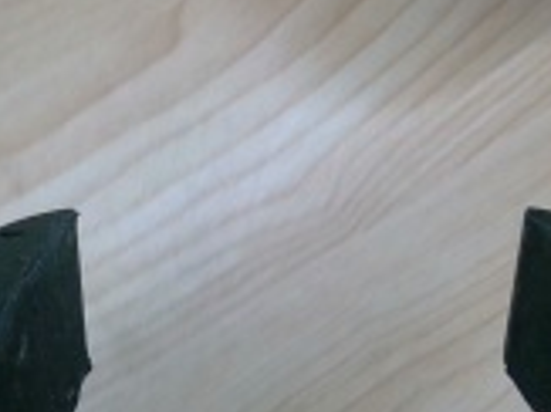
As the crow flies, the surface at x=160, y=248 to the surface at x=461, y=133 is 82 millimeters.
The direct distance between the surface at x=336, y=45 and the surface at x=505, y=241 works out to 70 millimeters.
The image puts the surface at x=434, y=396 at a depth of 156 millimeters.
Measured from the camera, the surface at x=525, y=133 is 194 millimeters away.
Measured from the camera, the surface at x=505, y=241 is 177 millimeters away.
The z-distance from the camera to the surface at x=160, y=248 is 170 millimeters.
Of the surface at x=461, y=133 and the surface at x=278, y=325, the one with the larger depth is the surface at x=461, y=133.
